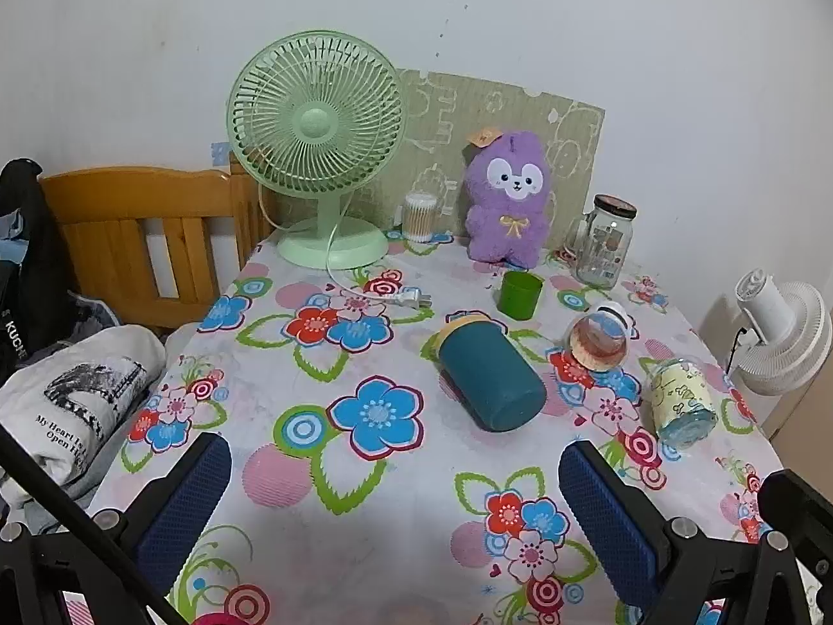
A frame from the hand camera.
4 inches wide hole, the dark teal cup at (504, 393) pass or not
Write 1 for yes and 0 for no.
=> 1
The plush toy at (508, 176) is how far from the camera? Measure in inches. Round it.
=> 22 inches.
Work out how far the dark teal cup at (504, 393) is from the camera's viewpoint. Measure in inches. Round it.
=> 12 inches.
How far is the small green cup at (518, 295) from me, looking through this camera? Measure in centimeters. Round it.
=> 47 centimeters.
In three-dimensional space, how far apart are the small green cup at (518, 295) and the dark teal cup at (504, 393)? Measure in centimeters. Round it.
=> 19 centimeters.
